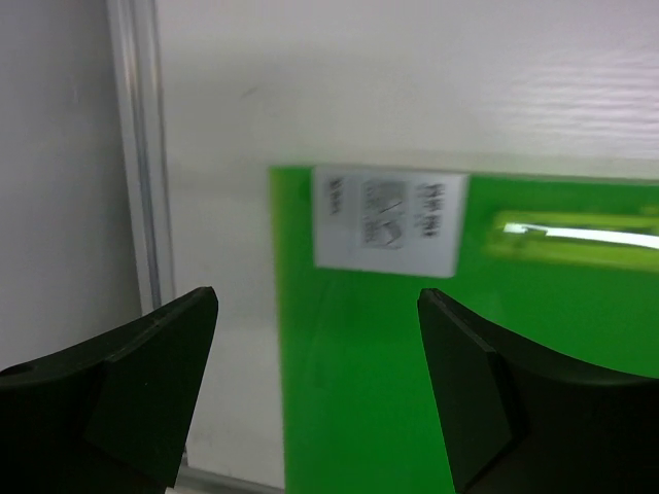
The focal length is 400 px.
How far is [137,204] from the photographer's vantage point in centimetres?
24.8

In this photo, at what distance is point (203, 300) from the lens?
13.5cm

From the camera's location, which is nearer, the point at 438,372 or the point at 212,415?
the point at 438,372

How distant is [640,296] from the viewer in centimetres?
18.9

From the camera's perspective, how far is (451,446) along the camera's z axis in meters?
0.112

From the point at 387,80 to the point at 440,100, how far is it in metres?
0.026

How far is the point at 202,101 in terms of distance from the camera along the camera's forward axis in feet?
0.690

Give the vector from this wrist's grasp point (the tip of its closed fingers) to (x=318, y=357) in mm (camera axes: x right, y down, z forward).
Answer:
(-3, 47, 95)

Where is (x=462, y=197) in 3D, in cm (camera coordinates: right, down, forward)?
(6.2, -2.6, 19.0)

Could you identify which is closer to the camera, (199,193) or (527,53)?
(527,53)

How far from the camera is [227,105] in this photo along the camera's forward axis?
208mm

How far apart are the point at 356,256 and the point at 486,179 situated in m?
0.074

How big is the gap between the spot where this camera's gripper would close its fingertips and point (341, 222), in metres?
0.067

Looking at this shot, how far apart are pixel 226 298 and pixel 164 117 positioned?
109mm

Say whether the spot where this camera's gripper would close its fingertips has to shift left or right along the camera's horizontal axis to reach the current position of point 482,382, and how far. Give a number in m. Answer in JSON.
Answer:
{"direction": "right", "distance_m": 0.039}

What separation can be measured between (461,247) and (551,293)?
0.049 meters

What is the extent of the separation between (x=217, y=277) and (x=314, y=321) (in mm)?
64

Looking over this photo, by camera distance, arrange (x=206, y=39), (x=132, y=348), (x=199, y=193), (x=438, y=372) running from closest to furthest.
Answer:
1. (x=132, y=348)
2. (x=438, y=372)
3. (x=206, y=39)
4. (x=199, y=193)

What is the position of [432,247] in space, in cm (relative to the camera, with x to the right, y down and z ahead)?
(5.1, -0.2, 20.2)

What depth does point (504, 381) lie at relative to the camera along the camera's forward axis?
0.078 metres

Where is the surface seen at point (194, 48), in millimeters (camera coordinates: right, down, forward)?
(-70, -103, 202)

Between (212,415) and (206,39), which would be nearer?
(206,39)

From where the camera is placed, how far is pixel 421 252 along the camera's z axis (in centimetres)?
20.4

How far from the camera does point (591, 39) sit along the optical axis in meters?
0.166

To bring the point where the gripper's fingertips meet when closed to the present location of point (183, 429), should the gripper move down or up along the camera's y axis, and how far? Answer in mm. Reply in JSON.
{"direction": "down", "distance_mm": 36}

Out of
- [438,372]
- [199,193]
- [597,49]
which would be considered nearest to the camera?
[438,372]

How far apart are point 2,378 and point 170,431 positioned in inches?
2.04
